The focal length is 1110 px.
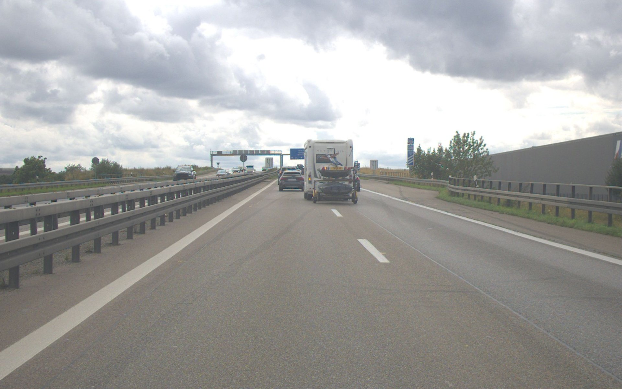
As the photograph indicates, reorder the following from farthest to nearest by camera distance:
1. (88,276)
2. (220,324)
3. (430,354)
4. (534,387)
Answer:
(88,276) > (220,324) > (430,354) > (534,387)

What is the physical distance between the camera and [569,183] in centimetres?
3557

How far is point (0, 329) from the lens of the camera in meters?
10.5

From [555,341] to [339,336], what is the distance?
1.94 meters

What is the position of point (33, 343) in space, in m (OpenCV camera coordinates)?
(-2.42, 1.33, 9.74)

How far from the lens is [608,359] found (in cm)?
906

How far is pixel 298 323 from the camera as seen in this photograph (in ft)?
36.1

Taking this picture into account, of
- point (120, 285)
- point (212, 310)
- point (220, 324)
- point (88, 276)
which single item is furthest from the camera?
point (88, 276)

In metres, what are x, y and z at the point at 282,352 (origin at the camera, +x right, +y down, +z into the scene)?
(-0.23, 1.34, 9.23)

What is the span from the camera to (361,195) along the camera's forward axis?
47.5 meters

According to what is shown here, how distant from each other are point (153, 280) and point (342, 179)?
33418 millimetres

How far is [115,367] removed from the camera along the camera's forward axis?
8.46 metres

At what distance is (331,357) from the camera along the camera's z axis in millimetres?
9076

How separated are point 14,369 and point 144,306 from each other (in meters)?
3.82

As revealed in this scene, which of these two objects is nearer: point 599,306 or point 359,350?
point 359,350

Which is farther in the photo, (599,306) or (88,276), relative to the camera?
(88,276)

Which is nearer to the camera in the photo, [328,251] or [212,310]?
[212,310]

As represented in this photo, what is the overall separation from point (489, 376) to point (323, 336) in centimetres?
224

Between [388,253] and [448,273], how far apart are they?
3433mm

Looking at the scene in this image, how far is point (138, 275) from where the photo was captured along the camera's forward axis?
15732 mm

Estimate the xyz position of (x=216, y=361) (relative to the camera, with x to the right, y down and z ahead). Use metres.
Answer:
(-0.74, 1.35, 8.84)

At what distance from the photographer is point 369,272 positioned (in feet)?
53.8

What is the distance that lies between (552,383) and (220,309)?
477cm
